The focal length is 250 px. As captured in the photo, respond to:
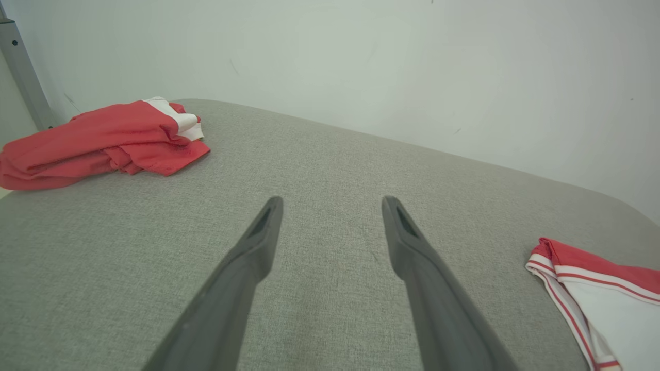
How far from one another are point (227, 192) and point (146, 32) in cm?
54.2

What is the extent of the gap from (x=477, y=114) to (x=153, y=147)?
25.60 inches

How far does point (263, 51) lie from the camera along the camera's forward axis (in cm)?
55.2

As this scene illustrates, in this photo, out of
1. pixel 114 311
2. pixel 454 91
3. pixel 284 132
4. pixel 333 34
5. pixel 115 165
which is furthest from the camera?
pixel 454 91

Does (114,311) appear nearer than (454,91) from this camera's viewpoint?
Yes

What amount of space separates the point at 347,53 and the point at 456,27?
8.91 inches

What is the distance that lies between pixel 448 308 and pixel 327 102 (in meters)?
0.59

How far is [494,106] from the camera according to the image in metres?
0.59

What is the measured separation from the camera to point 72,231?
196 millimetres

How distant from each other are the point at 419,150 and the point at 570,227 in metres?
0.24

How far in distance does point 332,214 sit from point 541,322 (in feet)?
0.69

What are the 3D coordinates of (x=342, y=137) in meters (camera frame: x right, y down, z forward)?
(0.021, -0.065, 0.411)

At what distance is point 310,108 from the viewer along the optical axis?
2.026 ft

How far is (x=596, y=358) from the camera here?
19.7cm

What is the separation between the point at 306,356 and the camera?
16.4 centimetres

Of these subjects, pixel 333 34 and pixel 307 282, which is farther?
pixel 333 34

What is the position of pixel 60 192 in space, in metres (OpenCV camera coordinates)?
(-0.252, 0.014, 0.224)

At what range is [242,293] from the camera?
0.221 feet

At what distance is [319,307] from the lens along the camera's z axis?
0.612 ft

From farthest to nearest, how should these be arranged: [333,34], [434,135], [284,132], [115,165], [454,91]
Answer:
[434,135]
[454,91]
[333,34]
[284,132]
[115,165]

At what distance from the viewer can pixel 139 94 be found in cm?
62.4

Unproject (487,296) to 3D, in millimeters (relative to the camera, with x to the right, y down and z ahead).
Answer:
(142, 106, 220)

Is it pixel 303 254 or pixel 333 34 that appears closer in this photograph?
pixel 303 254
